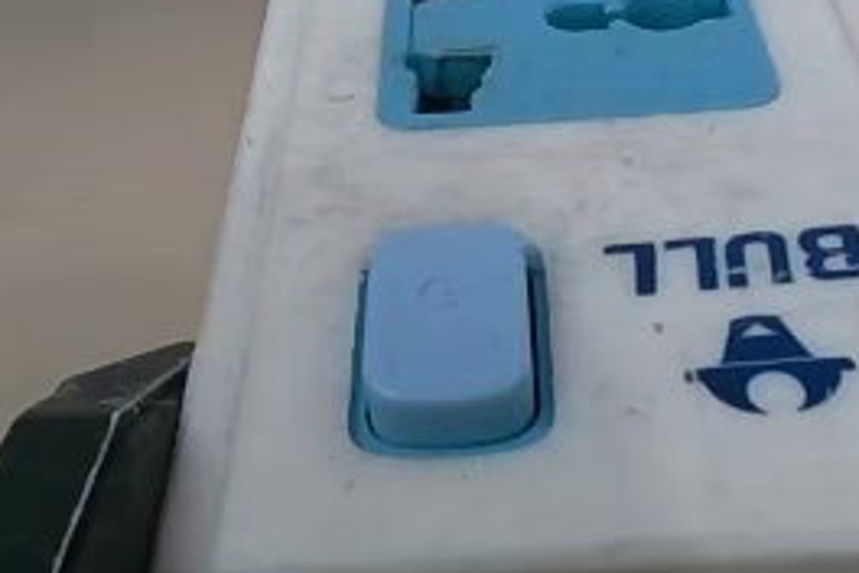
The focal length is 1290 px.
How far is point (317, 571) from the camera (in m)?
0.072
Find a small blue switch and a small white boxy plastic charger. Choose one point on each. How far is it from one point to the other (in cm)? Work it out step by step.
Small blue switch: at (450, 376), depth ≈ 7.8 cm
Small white boxy plastic charger: at (629, 483), depth ≈ 7.5 cm
Gap in the image plane ≈ 1.2 cm
Depth gap = 7.8 − 7.5 = 0.3 cm
Total distance = √(gap in the image plane² + depth gap²) = √(1.2² + 0.3²) = 1.2 cm
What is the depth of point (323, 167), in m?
0.101
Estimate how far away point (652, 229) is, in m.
0.092
